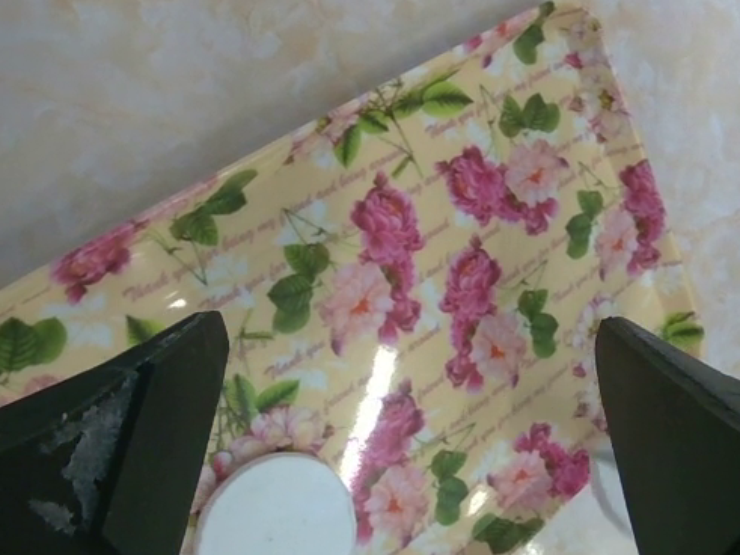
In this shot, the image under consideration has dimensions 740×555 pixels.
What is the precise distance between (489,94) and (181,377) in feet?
0.687

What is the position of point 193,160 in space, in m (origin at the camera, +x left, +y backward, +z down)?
(0.063, -0.236, -0.042)

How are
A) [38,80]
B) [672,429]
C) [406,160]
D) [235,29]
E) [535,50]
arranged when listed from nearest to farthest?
[672,429] < [38,80] < [235,29] < [406,160] < [535,50]

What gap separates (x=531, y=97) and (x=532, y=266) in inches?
3.10

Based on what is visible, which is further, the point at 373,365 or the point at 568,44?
the point at 568,44

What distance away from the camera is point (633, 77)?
0.329 m

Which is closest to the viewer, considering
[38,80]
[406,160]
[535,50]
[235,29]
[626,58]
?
[38,80]

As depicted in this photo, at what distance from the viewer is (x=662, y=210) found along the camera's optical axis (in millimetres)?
322

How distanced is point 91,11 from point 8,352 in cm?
11.4

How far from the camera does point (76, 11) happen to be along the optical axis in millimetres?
215

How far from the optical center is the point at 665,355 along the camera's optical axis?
11.3 centimetres

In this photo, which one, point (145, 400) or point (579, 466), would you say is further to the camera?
point (579, 466)

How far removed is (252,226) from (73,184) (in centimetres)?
6.1

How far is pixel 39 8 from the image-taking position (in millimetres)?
210

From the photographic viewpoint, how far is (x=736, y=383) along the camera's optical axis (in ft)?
0.326

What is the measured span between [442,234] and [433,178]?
2.4 centimetres

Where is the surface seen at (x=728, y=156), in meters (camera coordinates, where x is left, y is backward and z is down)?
(-0.212, -0.368, -0.071)

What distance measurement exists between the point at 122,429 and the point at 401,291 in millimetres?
182

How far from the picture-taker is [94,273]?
22.2 cm

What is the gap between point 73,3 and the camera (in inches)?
8.42

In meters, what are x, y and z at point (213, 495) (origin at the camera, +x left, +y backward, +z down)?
(0.057, -0.244, 0.079)

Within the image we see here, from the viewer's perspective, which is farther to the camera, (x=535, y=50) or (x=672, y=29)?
(x=672, y=29)

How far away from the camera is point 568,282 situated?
12.40 inches
